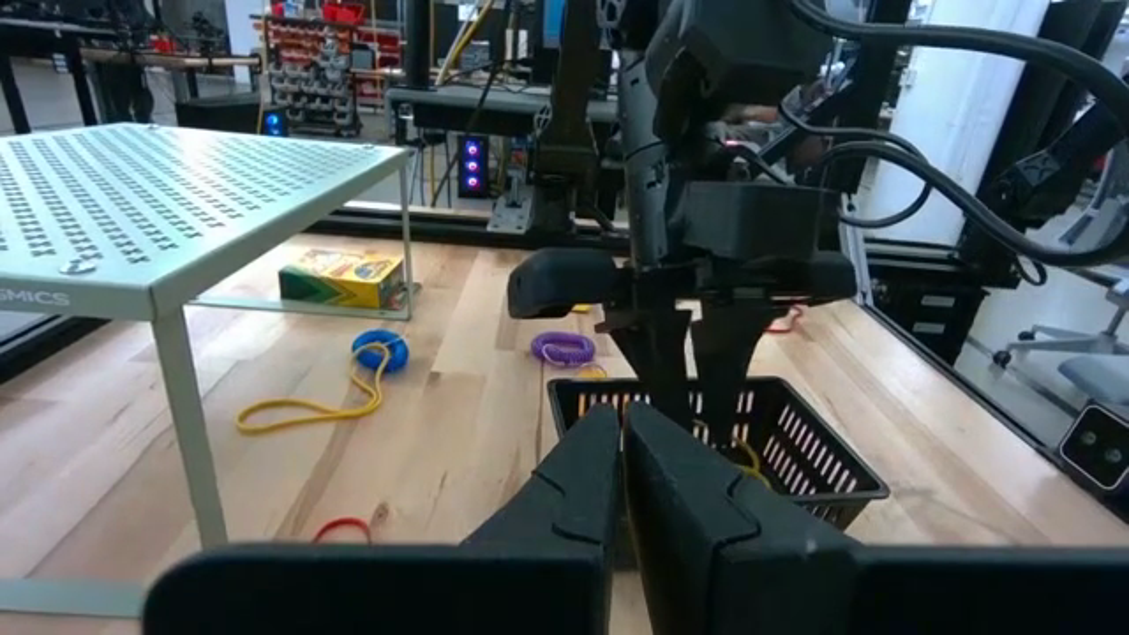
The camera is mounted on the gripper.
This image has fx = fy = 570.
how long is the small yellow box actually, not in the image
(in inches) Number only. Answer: 4.5
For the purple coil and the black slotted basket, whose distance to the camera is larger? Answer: purple coil
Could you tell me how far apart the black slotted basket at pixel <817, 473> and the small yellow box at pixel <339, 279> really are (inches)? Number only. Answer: 17.2
